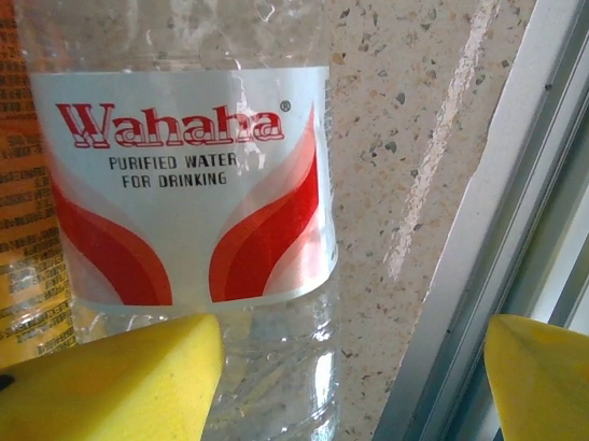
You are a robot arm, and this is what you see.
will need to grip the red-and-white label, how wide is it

2.1 inches.

